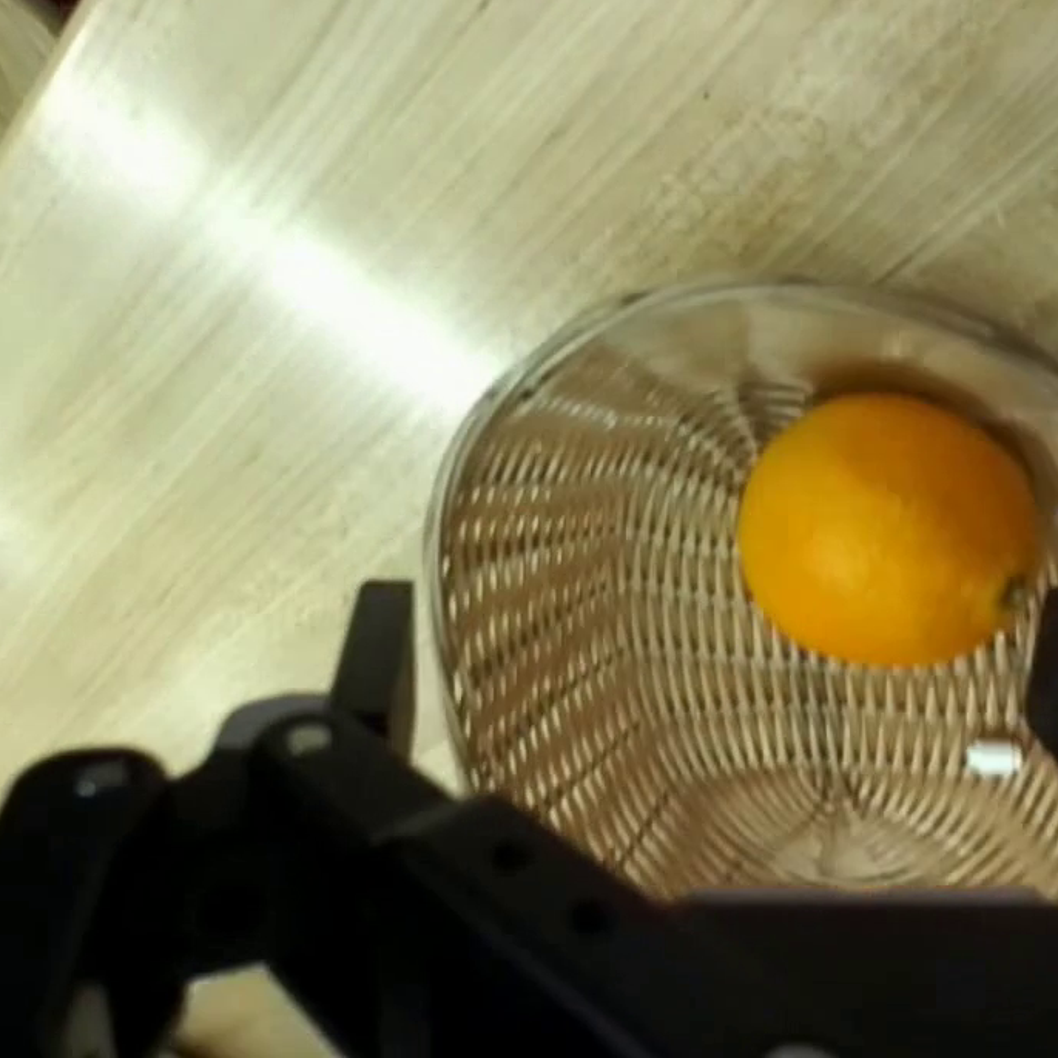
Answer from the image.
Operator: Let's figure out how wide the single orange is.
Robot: 2.2 in
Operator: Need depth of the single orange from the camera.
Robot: 8.1 in
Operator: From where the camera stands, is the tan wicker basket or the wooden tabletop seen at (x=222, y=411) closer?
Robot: The tan wicker basket
